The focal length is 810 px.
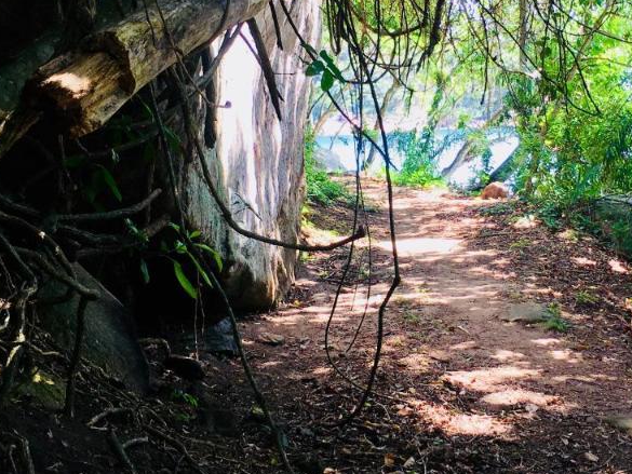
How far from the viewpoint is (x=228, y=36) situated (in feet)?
8.38

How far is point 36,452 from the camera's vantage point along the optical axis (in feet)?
8.86

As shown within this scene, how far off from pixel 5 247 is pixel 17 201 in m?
0.37

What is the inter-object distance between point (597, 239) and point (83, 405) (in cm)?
757

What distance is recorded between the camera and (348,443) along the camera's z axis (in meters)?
3.93

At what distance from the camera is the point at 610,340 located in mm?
6624

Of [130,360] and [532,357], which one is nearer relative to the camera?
[130,360]

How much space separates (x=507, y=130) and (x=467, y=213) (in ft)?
14.9

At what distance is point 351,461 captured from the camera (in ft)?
12.3

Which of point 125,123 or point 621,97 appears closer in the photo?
point 125,123

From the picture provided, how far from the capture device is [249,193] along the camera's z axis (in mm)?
5377

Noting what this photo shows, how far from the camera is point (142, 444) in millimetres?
3133

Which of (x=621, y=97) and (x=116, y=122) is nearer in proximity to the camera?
(x=116, y=122)

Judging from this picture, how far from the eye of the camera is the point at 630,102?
27.8ft

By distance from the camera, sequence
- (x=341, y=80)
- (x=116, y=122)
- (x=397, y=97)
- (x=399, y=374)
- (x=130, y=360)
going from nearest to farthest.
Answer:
(x=341, y=80), (x=116, y=122), (x=130, y=360), (x=399, y=374), (x=397, y=97)

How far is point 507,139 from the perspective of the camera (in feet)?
51.4

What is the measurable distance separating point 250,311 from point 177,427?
2.16 meters

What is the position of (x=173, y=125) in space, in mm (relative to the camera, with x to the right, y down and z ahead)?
(-616, -494, 3641)

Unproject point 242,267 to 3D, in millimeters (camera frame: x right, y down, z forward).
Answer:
(-427, 176, 4958)

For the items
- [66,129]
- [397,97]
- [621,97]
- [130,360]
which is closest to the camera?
[66,129]

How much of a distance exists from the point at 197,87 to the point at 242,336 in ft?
10.1

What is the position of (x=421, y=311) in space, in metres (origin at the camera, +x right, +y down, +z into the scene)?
(0.89, 0.62, 6.70)

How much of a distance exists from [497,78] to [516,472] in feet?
14.6
